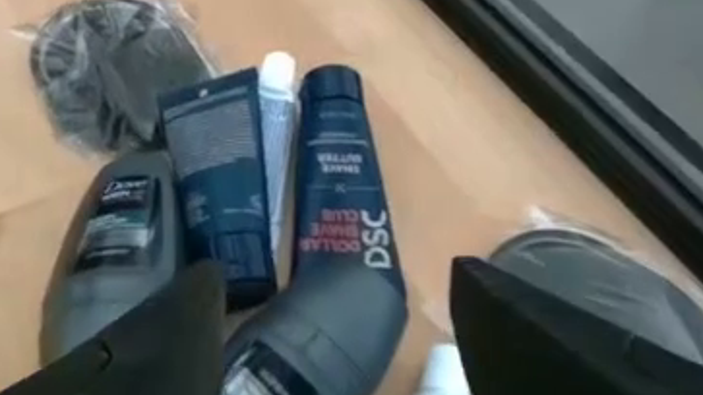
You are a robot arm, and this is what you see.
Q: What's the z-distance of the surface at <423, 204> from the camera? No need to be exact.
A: 279 mm.
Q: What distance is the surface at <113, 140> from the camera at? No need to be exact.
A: 255 mm.
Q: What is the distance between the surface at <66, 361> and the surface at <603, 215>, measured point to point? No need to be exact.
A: 269 mm.
